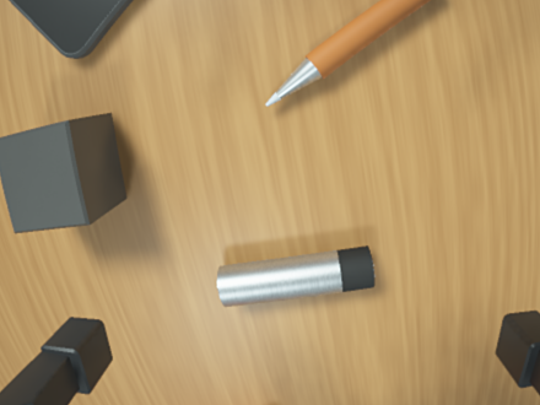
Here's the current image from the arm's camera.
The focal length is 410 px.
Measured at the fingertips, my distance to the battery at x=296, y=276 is 8cm.
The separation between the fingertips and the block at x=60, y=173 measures 11cm.
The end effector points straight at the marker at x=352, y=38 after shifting 2cm right and 8cm up.
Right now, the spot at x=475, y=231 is 12cm from the gripper tips.
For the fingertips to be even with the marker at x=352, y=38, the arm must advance 8cm.
